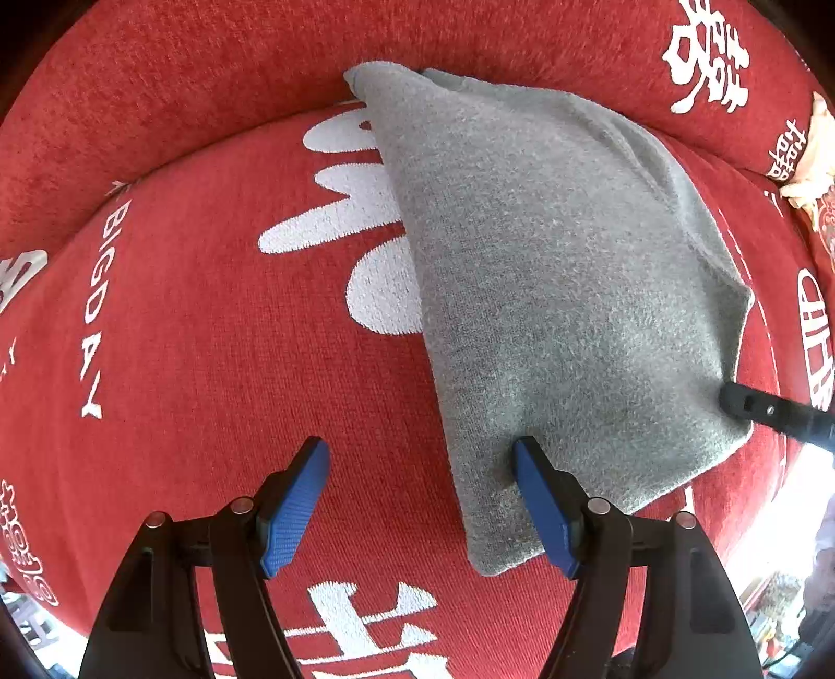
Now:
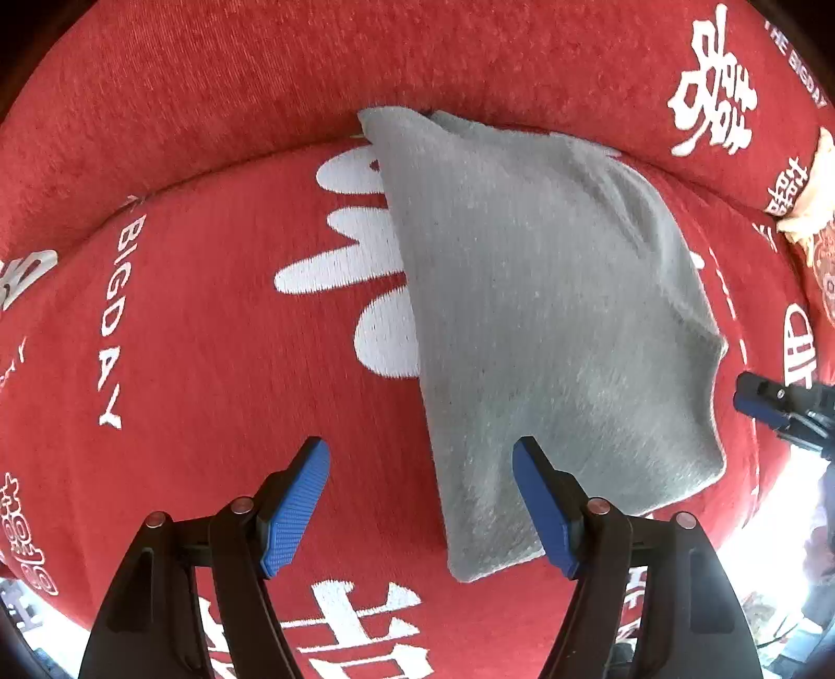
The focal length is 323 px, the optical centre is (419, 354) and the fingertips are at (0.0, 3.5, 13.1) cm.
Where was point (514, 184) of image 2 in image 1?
[515, 121]
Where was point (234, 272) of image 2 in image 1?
[217, 241]
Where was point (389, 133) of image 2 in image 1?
[377, 81]
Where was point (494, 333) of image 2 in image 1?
[510, 262]
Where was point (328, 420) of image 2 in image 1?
[319, 391]
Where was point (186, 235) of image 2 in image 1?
[169, 212]
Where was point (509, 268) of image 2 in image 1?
[520, 194]
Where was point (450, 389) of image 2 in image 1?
[460, 330]
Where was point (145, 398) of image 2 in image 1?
[124, 383]
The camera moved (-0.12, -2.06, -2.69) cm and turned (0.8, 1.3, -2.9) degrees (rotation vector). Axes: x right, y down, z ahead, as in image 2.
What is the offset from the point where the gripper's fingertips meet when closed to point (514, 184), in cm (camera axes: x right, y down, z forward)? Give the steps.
In image 1: (515, 121)
Lens distortion: too large to triangulate
Estimated depth ≈ 16.2 cm
Right of the camera ≈ 5.5 cm
Down from the camera ≈ -9.8 cm
From the fingertips = (right, down, depth) - fingertips = (5.5, -9.8, 16.2) - (0.0, 3.5, 13.1) = (5.5, -13.3, 3.1) cm
Is that point where the fingertips would close? no
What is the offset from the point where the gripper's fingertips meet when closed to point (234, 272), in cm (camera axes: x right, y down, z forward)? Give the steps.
In image 1: (217, 241)
Lens distortion: too large to triangulate
Estimated depth ≈ 19.5 cm
Right of the camera ≈ -13.0 cm
Down from the camera ≈ -5.7 cm
From the fingertips = (right, down, depth) - fingertips = (-13.0, -5.7, 19.5) - (0.0, 3.5, 13.1) = (-13.0, -9.2, 6.4) cm
Is that point where the fingertips would close? no
